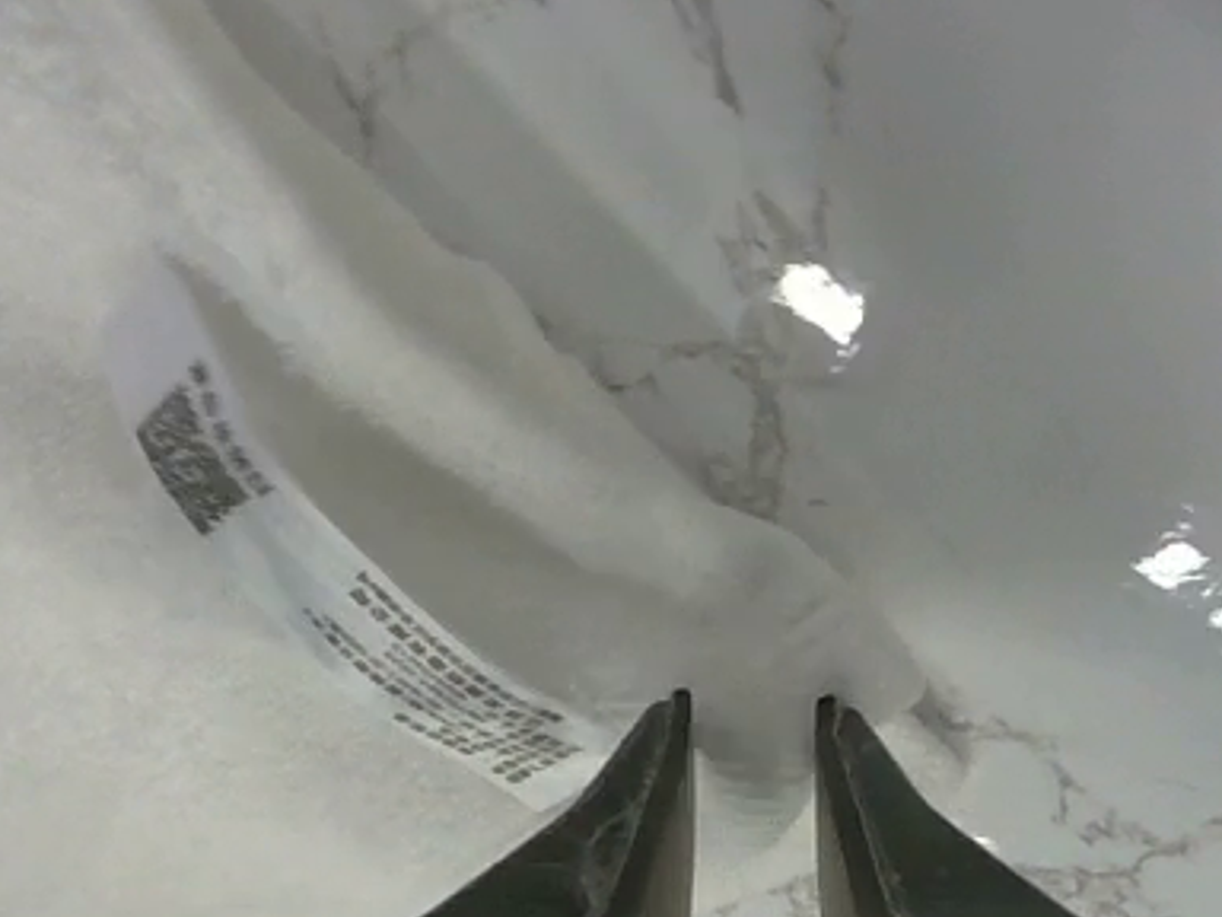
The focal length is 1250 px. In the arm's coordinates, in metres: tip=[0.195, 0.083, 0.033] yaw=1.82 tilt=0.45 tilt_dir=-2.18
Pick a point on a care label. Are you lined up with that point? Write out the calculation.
Care label: pixel (297, 565)
Where the gripper would land: (795, 650)
Gap right in the image: about -0.059 m
Gap up in the image: about 0.014 m
Image right, in the arm's axes = (cos(yaw), sin(yaw)) = (cos(1.82), sin(1.82)) = (-0.247, 0.969)
Image up, in the arm's axes = (-sin(yaw), cos(yaw)) = (-0.969, -0.247)
Move = gap right * image right + gap up * image up = -0.059 * (-0.247, 0.969) + 0.014 * (-0.969, -0.247) = (0.001, -0.061) m
Target = tip + move = (0.195, 0.083) + (0.001, -0.061) = (0.196, 0.022) m
Length of the move = sqrt(0.001^2 + (-0.061)^2) = 0.061 m
Lined up (within 0.02 m)? 0.061 >= 0.02, so no
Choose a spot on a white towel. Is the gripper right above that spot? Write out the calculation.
White towel: pixel (33, 733)
Where the gripper would land: (795, 650)
Gap right in the image: about -0.134 m
Gap up in the image: about -0.039 m
Image right, in the arm's axes = (cos(yaw), sin(yaw)) = (cos(1.82), sin(1.82)) = (-0.247, 0.969)
Image up, in the arm's axes = (-sin(yaw), cos(yaw)) = (-0.969, -0.247)
Move = gap right * image right + gap up * image up = -0.134 * (-0.247, 0.969) + (-0.039) * (-0.969, -0.247) = (0.071, -0.120) m
Target = tip + move = (0.195, 0.083) + (0.071, -0.120) = (0.266, -0.037) m
Length of the move = sqrt(0.071^2 + (-0.120)^2) = 0.139 m
Lined up (within 0.02 m)? 0.139 >= 0.02, so no
